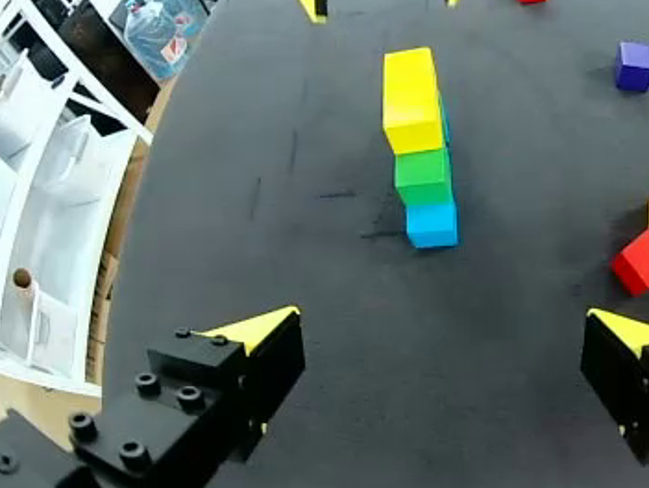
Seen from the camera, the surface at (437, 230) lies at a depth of 23.8 cm.
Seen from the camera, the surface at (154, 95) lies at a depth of 191.5 cm.
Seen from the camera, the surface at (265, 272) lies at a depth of 31.5 cm.
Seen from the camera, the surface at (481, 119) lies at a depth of 28.3 cm.
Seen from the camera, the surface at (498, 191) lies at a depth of 25.8 cm.
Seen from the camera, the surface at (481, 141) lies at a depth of 27.7 cm.
